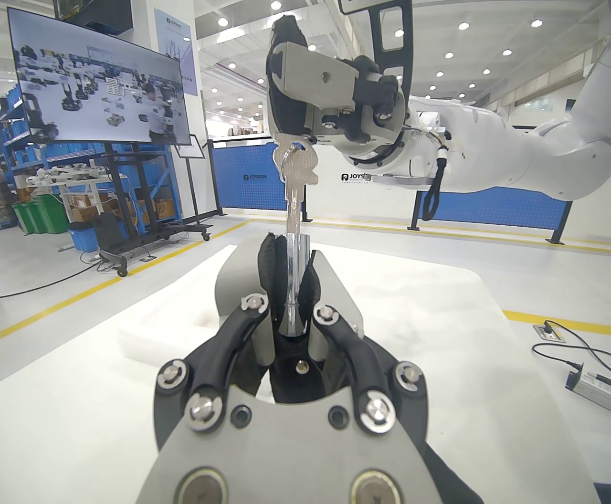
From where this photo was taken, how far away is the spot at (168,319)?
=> 30.6 centimeters
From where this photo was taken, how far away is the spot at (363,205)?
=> 300.9 centimeters
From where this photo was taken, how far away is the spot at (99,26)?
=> 216.7 centimeters
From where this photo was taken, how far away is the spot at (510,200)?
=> 235.1 centimeters
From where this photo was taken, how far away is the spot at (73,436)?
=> 19.2 centimeters
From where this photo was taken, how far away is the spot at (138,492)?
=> 15.9 centimeters
